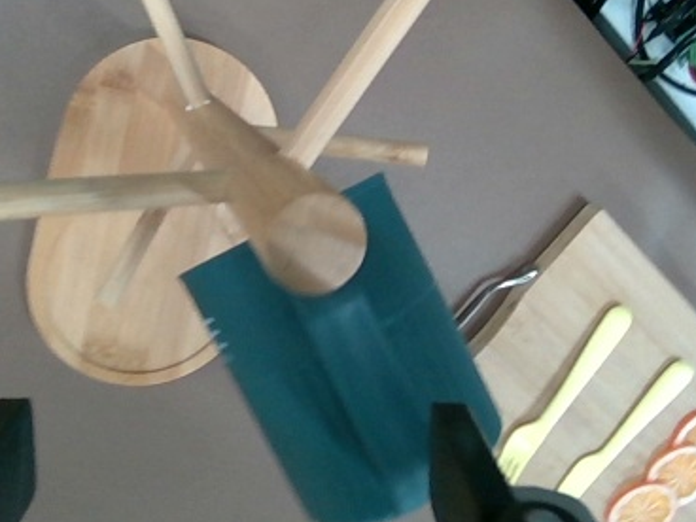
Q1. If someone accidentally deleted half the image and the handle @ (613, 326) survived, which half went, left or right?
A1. left

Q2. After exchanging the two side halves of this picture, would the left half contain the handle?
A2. yes

